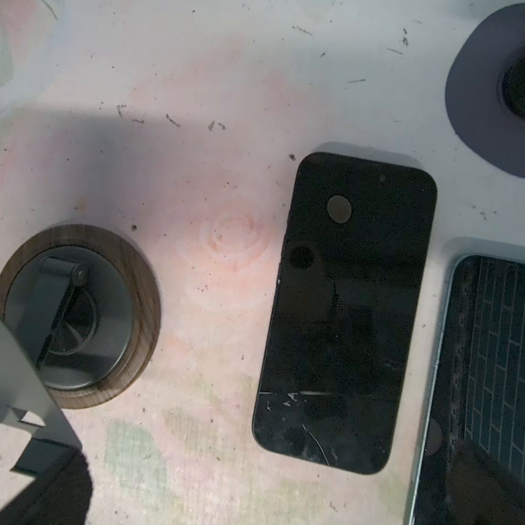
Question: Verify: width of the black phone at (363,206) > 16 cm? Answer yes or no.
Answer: no

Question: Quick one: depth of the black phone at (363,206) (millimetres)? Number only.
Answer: 193

